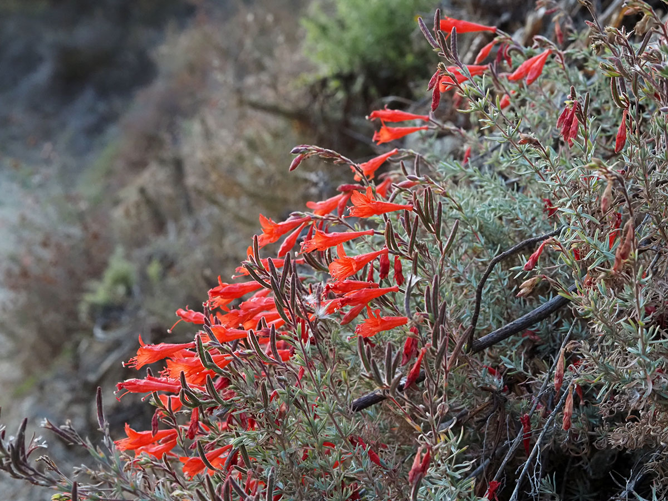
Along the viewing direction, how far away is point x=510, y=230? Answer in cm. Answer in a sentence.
The depth of point x=510, y=230 is 44.1 cm.
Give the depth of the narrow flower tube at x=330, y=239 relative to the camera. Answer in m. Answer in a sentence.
The distance from the camera to the narrow flower tube at x=330, y=239 is 0.370 m.
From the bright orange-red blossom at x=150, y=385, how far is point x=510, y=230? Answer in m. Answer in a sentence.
distance from the bright orange-red blossom at x=150, y=385 to point x=510, y=230 is roughly 0.211 m
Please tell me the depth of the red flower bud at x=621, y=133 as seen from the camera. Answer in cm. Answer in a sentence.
The estimated depth of the red flower bud at x=621, y=133 from the camera is 34.5 cm.
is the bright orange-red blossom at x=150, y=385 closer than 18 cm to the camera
no
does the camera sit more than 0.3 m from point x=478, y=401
yes
